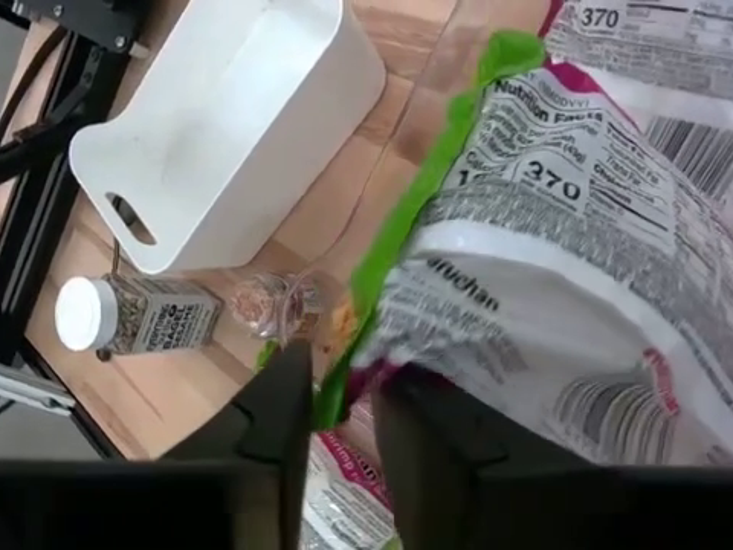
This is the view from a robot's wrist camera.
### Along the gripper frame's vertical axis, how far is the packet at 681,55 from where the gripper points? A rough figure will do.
67 millimeters up

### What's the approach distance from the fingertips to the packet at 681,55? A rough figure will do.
78 millimeters

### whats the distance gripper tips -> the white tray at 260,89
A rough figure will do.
299 millimeters

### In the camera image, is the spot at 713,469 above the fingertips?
No

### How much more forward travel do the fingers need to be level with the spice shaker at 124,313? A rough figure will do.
178 millimeters

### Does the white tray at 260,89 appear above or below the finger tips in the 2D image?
Above

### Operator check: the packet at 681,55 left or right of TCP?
Right

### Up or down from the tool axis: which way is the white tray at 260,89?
Up

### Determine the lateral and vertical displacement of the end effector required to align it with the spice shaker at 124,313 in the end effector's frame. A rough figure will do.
116 millimeters to the left, then 71 millimeters down

